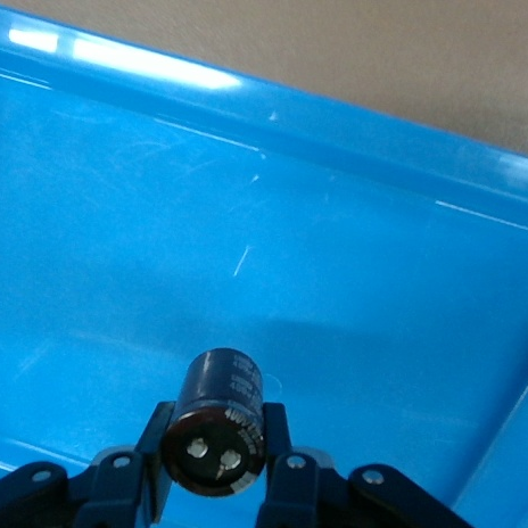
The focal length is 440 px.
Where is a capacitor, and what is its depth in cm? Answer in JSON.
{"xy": [217, 425], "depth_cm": 12.5}
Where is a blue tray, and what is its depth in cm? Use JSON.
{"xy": [357, 286], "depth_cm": 19.6}
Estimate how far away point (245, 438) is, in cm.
12.6
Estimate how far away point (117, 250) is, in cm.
20.3
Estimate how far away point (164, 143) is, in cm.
18.4
